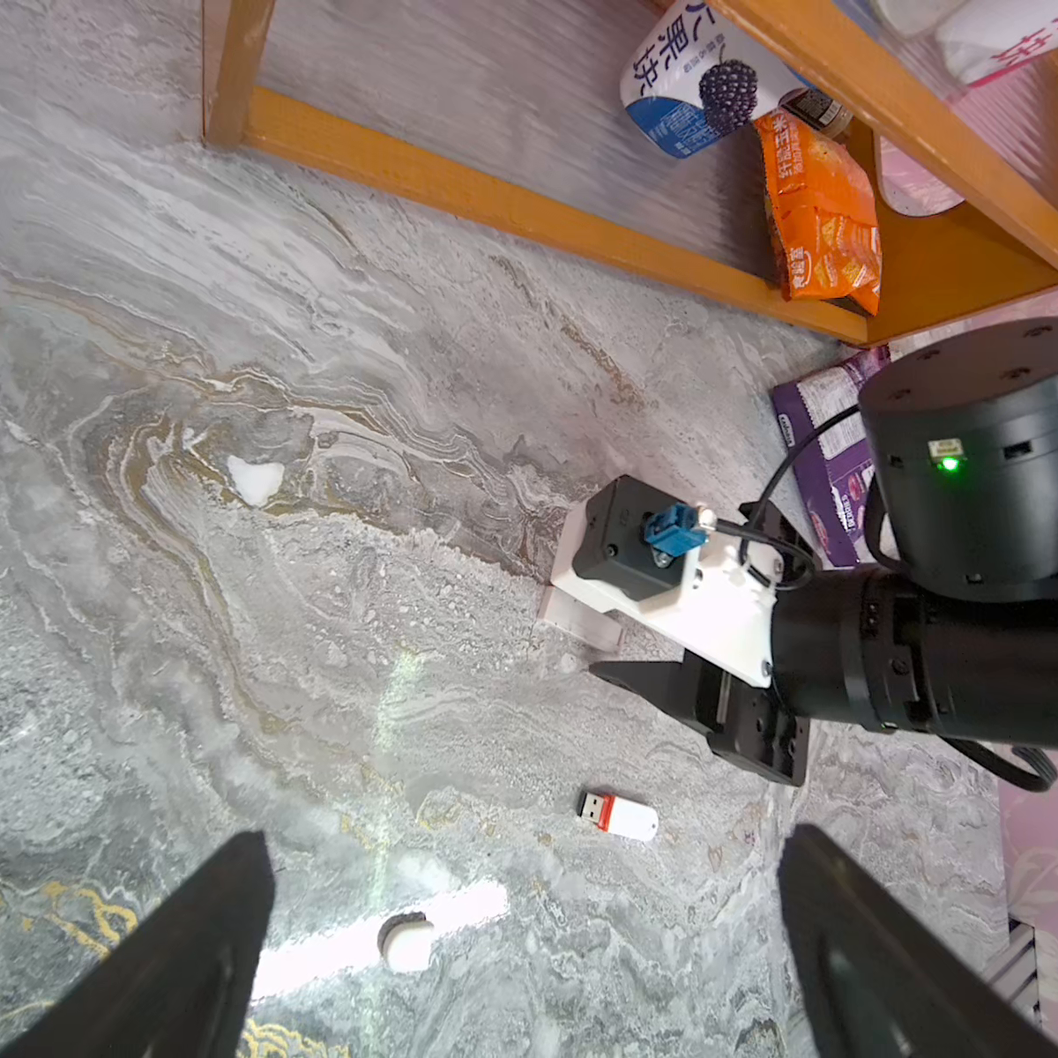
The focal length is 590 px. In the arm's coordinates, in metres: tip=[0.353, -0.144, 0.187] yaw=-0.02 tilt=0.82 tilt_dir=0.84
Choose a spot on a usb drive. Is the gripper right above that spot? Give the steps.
Usb drive: at (614, 813)
Spot straight below the gripper: (277, 699)
Error right in the image ≈ 0.172 m
Error up in the image ≈ -0.072 m
Image right, in the arm's axes = (cos(yaw), sin(yaw)) = (cos(-0.02), sin(-0.02)) = (1.000, -0.020)
Image up, in the arm's axes = (-sin(yaw), cos(yaw)) = (0.020, 1.000)
Move = error right * image right + error up * image up = 0.172 * (1.000, -0.020) + (-0.072) * (0.020, 1.000) = (0.171, -0.075) m
New position = tip + move = (0.353, -0.144) + (0.171, -0.075) = (0.524, -0.219) m
Length of the move = sqrt(0.171^2 + (-0.075)^2) = 0.187 m
Lined up (within 0.02 m)? 0.187 >= 0.02, so no
